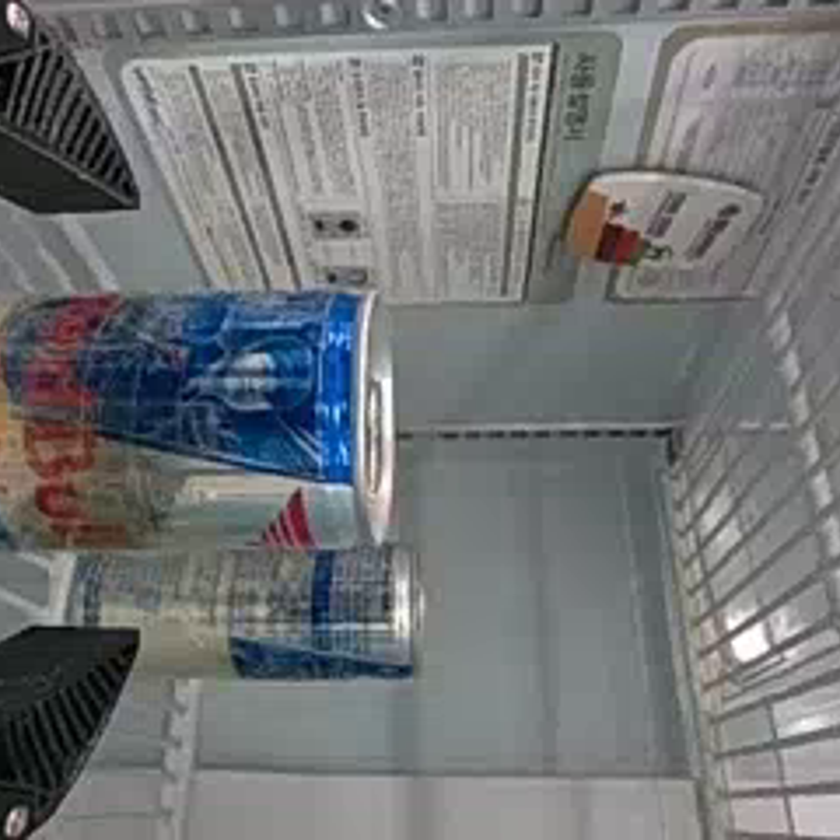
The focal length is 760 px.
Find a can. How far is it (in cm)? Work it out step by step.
Location: (253, 614)
Edges: (71, 612), (421, 612)
Size in pixels = 421 - 71 = 350 px
Actual size ~ 12.9 cm
Distance = focal length * actual size / size in pixels = 760 * 12.9 / 350 = 28.0 cm
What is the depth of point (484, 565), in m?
0.461
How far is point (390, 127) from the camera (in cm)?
26.2
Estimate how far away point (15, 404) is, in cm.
13.3
